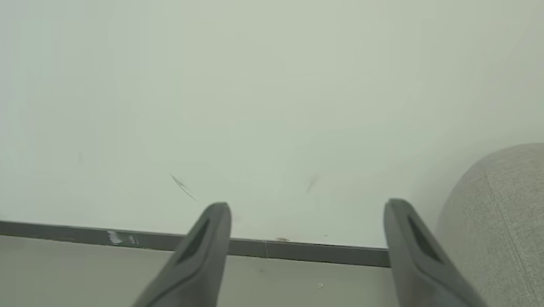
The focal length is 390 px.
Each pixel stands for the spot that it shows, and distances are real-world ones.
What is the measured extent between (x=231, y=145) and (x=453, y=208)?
0.37m

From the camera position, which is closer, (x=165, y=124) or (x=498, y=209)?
(x=498, y=209)

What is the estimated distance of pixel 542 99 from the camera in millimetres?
501

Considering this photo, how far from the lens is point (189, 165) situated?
710 mm

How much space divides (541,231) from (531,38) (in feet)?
0.94

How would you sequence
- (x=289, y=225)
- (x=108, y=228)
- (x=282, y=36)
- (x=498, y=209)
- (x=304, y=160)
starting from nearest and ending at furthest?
(x=498, y=209)
(x=282, y=36)
(x=304, y=160)
(x=289, y=225)
(x=108, y=228)

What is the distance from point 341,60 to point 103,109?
1.374 feet

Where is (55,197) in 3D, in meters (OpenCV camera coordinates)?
(-0.466, 0.096, 0.846)

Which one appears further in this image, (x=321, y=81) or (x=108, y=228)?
(x=108, y=228)

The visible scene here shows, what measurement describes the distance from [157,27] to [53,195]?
1.566 feet

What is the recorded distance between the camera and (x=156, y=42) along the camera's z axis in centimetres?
61.0

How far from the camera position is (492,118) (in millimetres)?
531

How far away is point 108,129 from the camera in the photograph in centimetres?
71.7

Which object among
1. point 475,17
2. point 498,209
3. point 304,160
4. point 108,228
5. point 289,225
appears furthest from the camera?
point 108,228

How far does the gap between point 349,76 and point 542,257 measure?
1.142ft

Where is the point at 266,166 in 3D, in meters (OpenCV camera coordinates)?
(-0.007, 0.022, 0.666)

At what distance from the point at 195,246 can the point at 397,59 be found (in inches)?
19.60

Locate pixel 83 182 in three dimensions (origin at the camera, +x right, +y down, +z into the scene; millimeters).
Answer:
(-382, 60, 800)

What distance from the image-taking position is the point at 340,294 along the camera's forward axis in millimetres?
677

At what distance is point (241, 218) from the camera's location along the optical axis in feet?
2.43

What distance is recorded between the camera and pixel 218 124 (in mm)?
652

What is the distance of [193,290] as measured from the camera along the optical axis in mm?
79

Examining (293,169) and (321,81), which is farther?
(293,169)
